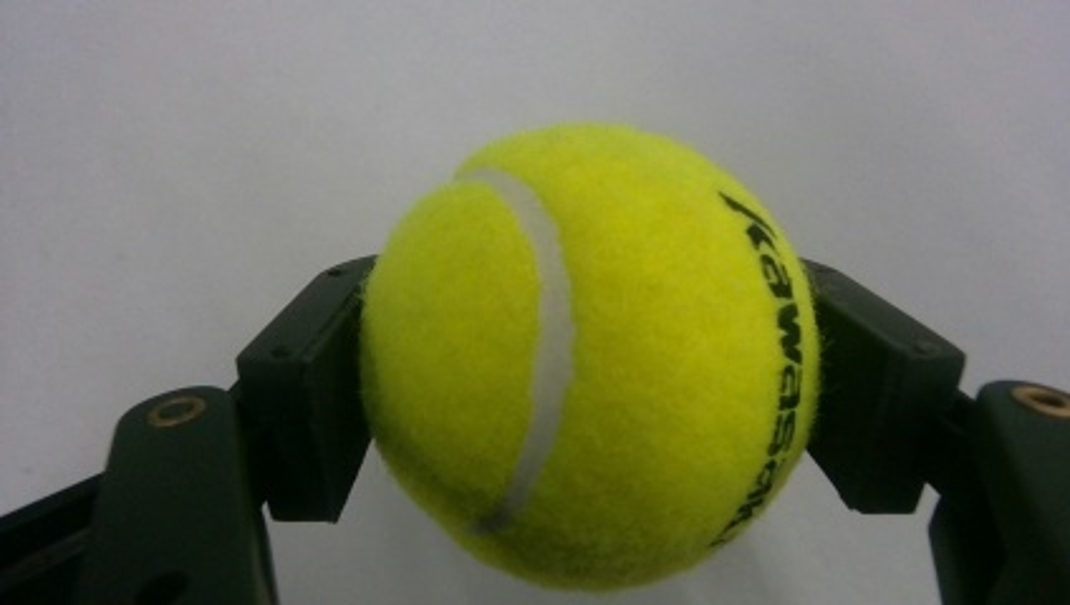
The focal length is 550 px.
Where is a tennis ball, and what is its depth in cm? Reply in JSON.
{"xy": [589, 334], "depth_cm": 6.3}
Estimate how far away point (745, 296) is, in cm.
6.7
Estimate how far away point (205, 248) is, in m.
0.156
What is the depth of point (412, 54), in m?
0.165
